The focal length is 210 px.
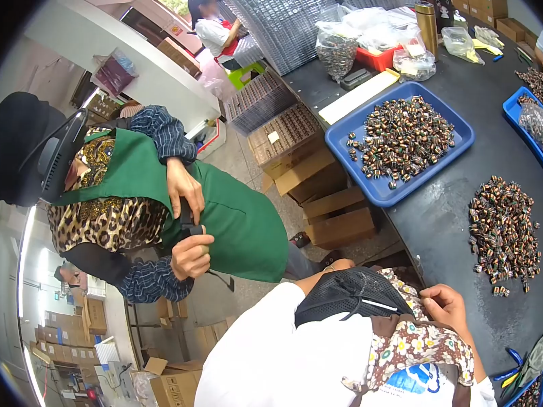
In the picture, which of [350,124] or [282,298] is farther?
[350,124]

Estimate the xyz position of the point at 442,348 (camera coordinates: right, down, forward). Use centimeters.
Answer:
(18.7, 16.0, 12.7)

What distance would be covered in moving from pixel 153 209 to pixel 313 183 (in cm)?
86.1

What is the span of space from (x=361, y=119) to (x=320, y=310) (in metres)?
0.460

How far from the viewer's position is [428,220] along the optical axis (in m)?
0.337

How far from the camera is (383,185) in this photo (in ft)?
1.344

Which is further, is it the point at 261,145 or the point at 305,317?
the point at 261,145

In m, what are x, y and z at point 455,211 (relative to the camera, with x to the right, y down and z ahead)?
(0.381, 0.010, 0.308)

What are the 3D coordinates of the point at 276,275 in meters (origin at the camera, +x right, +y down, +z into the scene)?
(0.014, 0.223, 0.624)

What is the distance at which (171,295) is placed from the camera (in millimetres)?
356

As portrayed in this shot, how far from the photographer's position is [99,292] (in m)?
1.266

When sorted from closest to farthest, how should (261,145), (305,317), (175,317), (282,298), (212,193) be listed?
(305,317) < (282,298) < (212,193) < (261,145) < (175,317)

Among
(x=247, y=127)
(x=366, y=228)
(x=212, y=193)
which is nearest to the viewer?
(x=212, y=193)

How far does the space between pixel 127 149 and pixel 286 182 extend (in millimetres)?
725

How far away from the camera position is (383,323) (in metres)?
0.202

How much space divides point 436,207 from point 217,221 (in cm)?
49.0

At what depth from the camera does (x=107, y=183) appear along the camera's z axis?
303 millimetres

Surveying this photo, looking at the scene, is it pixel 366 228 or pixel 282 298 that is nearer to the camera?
pixel 282 298

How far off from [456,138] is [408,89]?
190 millimetres

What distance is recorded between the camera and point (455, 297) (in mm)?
215

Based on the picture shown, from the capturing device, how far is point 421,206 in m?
0.353

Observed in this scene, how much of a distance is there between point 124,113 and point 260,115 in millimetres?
1855

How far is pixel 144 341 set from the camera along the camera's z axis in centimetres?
162.7
